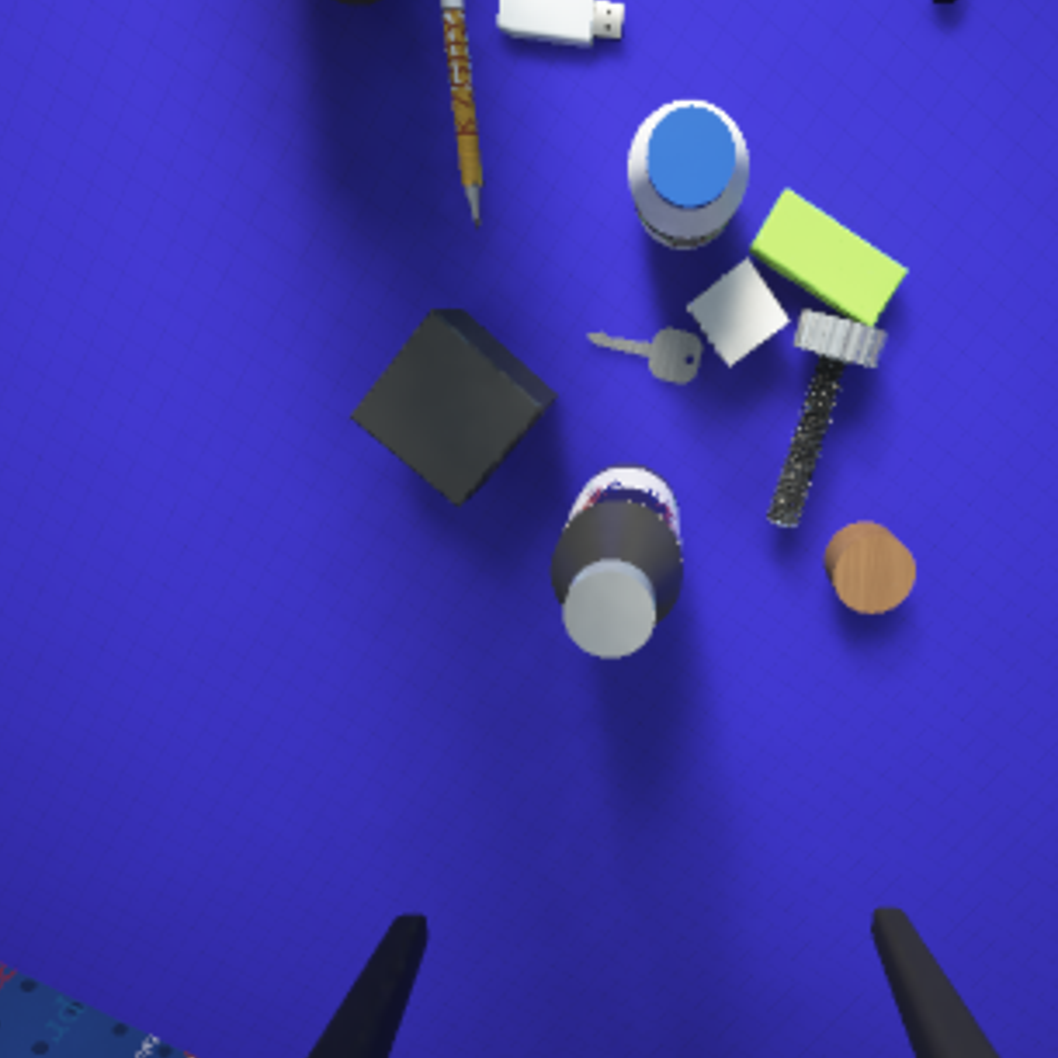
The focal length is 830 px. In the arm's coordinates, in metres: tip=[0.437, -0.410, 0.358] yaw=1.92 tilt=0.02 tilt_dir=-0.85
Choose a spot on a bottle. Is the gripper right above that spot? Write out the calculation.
Bottle: pixel (619, 542)
Going straight down, the gripper lands at: (658, 554)
Error right in the picture ≈ -0.013 m
Error up in the picture ≈ 0.039 m
Picture right, in the arm's axes = (cos(yaw), sin(yaw)) = (cos(1.92), sin(1.92)) = (-0.342, 0.940)
Picture up, in the arm's axes = (-sin(yaw), cos(yaw)) = (-0.940, -0.342)
Move = error right × picture right + error up × picture up = -0.013 × (-0.342, 0.940) + 0.039 × (-0.940, -0.342) = (-0.032, -0.026) m
New position = tip + move = (0.437, -0.410) + (-0.032, -0.026) = (0.405, -0.436) m
Distance to move = √((-0.032)² + (-0.026)²) = 0.041 m
Lined up (within 0.02 m)? 0.041 ≥ 0.02, so no
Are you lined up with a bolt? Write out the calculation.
Bolt: pixel (834, 352)
Going straight down, the gripper lands at: (658, 554)
Error right in the picture ≈ 0.075 m
Error up in the picture ≈ 0.100 m
Picture right, in the arm's axes = (cos(yaw), sin(yaw)) = (cos(1.92), sin(1.92)) = (-0.342, 0.940)
Picture up, in the arm's axes = (-sin(yaw), cos(yaw)) = (-0.940, -0.342)
Move = error right × picture right + error up × picture up = 0.075 × (-0.342, 0.940) + 0.100 × (-0.940, -0.342) = (-0.120, 0.036) m
New position = tip + move = (0.437, -0.410) + (-0.120, 0.036) = (0.317, -0.374) m
Distance to move = √((-0.120)² + 0.036²) = 0.125 m
Lined up (within 0.02 m)? 0.125 ≥ 0.02, so no
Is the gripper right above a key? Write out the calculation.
Key: pixel (660, 352)
Going straight down, the gripper lands at: (658, 554)
Error right in the picture ≈ 0.000 m
Error up in the picture ≈ 0.098 m
Picture right, in the arm's axes = (cos(yaw), sin(yaw)) = (cos(1.92), sin(1.92)) = (-0.342, 0.940)
Picture up, in the arm's axes = (-sin(yaw), cos(yaw)) = (-0.940, -0.342)
Move = error right × picture right + error up × picture up = 0.000 × (-0.342, 0.940) + 0.098 × (-0.940, -0.342) = (-0.092, -0.034) m
New position = tip + move = (0.437, -0.410) + (-0.092, -0.034) = (0.345, -0.444) m
Distance to move = √((-0.092)² + (-0.034)²) = 0.098 m
Lined up (within 0.02 m)? 0.098 ≥ 0.02, so no
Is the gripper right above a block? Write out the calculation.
Block: pixel (452, 404)
Going straight down, the gripper lands at: (658, 554)
Error right in the picture ≈ -0.084 m
Error up in the picture ≈ 0.080 m
Picture right, in the arm's axes = (cos(yaw), sin(yaw)) = (cos(1.92), sin(1.92)) = (-0.342, 0.940)
Picture up, in the arm's axes = (-sin(yaw), cos(yaw)) = (-0.940, -0.342)
Move = error right × picture right + error up × picture up = -0.084 × (-0.342, 0.940) + 0.080 × (-0.940, -0.342) = (-0.046, -0.106) m
New position = tip + move = (0.437, -0.410) + (-0.046, -0.106) = (0.391, -0.516) m
Distance to move = √((-0.046)² + (-0.106)²) = 0.116 m
Lined up (within 0.02 m)? 0.116 ≥ 0.02, so no
